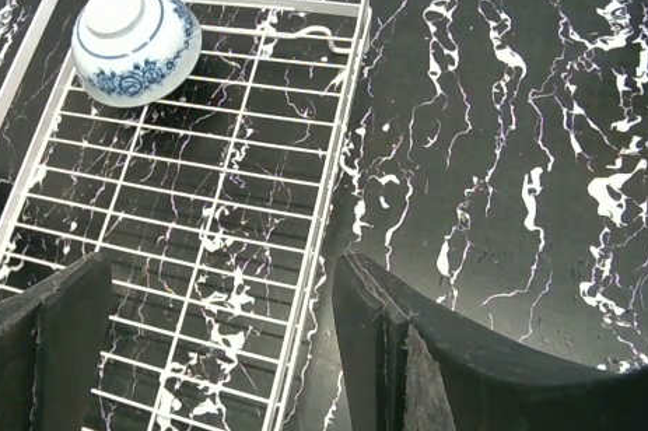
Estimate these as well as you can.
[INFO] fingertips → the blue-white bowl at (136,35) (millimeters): 331
